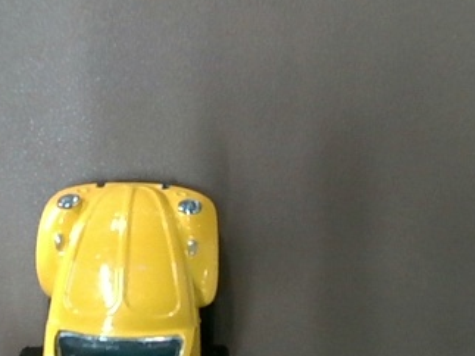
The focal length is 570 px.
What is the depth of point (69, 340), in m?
0.13
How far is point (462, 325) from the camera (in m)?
0.15
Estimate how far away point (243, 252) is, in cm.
15.5
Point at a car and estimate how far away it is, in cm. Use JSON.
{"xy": [127, 249], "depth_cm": 12.8}
